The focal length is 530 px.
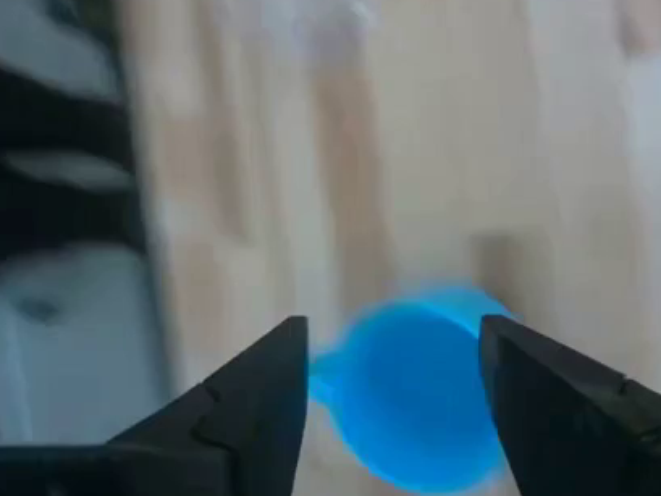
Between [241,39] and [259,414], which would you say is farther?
[241,39]

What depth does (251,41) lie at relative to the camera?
1.147 feet

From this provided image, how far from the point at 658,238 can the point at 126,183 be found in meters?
0.357

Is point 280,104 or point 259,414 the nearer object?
point 259,414

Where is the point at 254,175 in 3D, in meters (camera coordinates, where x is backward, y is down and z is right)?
(-0.358, -0.049, -0.051)

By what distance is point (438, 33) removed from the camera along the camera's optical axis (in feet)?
0.986

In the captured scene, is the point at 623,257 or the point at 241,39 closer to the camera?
the point at 623,257

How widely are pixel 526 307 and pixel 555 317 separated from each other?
16mm

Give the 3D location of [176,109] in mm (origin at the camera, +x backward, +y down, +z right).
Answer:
(-378, -100, -110)

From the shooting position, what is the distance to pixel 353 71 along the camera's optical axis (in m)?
0.323

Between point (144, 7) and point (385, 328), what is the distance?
0.301 metres

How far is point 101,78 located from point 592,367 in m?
0.410

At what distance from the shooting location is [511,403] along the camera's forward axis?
91 mm

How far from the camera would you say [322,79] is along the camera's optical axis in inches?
13.06

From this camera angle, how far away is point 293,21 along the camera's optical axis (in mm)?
336

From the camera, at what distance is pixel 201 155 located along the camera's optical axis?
37.4 cm

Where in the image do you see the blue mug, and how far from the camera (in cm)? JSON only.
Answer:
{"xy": [416, 390], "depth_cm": 24.3}

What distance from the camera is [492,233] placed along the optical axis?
300 mm
